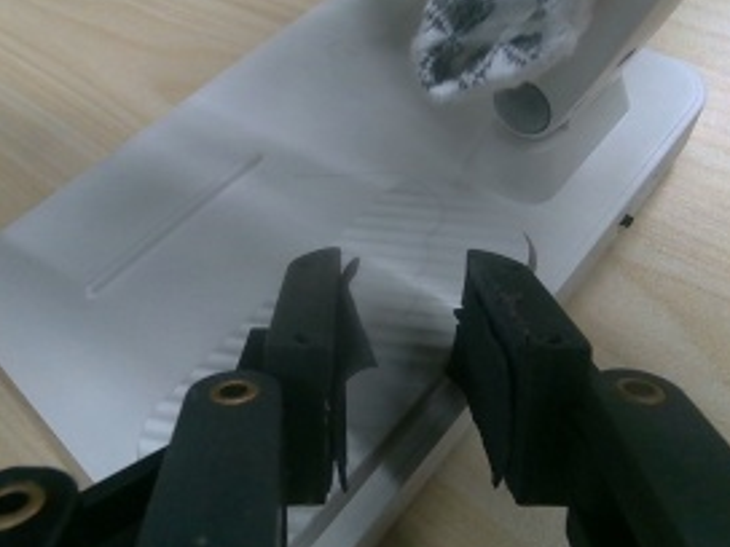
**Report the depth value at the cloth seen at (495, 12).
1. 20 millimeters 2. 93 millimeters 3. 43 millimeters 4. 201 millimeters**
2. 93 millimeters

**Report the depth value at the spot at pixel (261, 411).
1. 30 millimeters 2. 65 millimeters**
2. 65 millimeters

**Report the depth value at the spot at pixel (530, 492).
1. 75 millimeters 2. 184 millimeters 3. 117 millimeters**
1. 75 millimeters

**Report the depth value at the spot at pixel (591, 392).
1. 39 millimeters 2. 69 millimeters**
2. 69 millimeters

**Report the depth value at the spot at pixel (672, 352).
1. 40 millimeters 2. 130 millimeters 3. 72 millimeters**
2. 130 millimeters

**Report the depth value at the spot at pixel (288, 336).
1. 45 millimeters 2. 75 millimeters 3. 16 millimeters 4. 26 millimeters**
2. 75 millimeters

